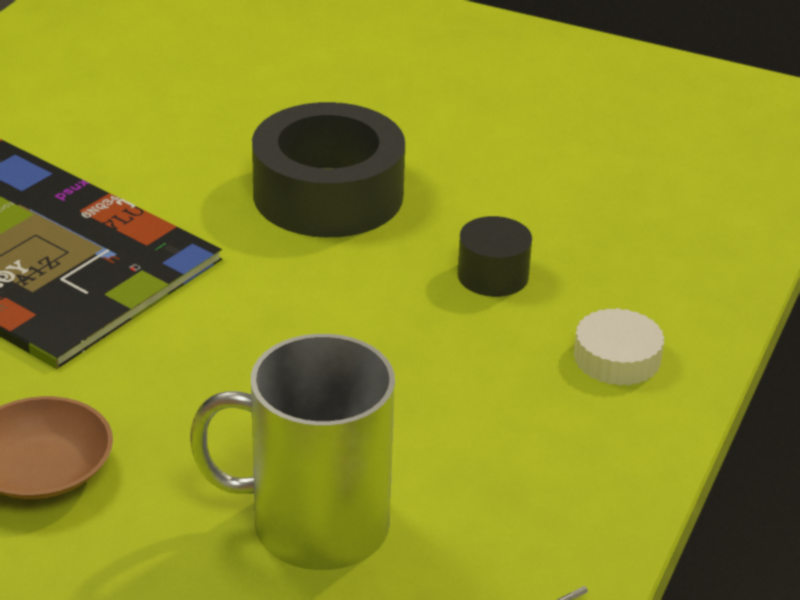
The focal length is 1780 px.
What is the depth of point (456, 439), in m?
1.137
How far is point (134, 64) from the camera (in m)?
1.511
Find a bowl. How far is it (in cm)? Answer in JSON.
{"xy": [50, 446], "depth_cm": 111.5}
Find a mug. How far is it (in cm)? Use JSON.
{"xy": [313, 463], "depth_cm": 99.1}
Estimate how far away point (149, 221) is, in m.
1.307
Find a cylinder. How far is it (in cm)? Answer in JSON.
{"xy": [494, 256], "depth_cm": 124.1}
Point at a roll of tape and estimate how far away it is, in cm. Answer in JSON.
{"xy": [330, 190], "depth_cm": 128.9}
